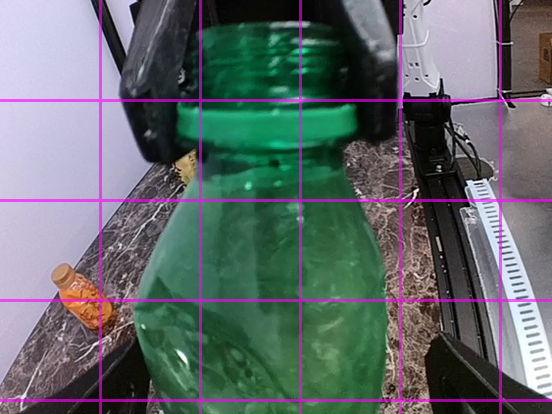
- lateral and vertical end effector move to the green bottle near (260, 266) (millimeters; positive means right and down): -6, -47
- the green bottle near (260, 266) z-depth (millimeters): 61
